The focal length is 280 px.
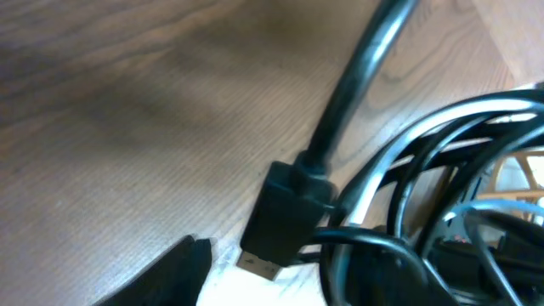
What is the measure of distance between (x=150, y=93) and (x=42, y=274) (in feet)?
0.529

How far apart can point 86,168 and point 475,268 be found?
41.3cm

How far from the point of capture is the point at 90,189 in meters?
0.218

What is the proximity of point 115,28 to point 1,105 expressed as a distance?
0.106m

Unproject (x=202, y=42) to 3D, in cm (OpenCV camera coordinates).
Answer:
(-7.4, -11.4, 28.4)

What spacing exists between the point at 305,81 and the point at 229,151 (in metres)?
0.136

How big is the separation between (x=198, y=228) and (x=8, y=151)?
5.99 inches

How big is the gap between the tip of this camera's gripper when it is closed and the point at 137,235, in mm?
179

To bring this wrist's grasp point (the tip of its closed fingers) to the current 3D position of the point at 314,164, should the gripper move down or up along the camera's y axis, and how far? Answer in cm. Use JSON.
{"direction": "up", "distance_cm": 3.0}

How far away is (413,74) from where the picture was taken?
457 millimetres

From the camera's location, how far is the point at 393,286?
0.061 meters

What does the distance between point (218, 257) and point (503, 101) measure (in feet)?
0.789

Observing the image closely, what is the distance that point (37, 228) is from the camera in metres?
0.199

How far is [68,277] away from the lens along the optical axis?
203 millimetres

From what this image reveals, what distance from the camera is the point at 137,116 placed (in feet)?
0.797

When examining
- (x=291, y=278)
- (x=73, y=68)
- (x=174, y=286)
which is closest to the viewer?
(x=174, y=286)

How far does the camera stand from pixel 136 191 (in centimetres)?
23.4

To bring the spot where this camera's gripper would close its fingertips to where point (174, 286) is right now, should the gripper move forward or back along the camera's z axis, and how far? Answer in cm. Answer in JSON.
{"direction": "back", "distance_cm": 2.7}

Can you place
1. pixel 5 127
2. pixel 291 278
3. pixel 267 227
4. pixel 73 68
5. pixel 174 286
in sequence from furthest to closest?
pixel 291 278
pixel 73 68
pixel 5 127
pixel 267 227
pixel 174 286

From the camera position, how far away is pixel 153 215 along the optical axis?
237mm

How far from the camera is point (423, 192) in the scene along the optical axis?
42.1 cm

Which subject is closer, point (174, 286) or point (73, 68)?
point (174, 286)

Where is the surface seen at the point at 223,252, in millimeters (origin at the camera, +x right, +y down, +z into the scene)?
(-48, 94, 261)

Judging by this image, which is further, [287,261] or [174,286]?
[287,261]

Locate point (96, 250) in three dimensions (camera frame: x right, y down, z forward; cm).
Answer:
(-13.9, 7.6, 21.4)

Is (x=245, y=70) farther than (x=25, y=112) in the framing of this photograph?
Yes

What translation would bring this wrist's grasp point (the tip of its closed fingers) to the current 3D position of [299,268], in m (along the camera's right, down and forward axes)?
(0.029, 0.091, 0.203)
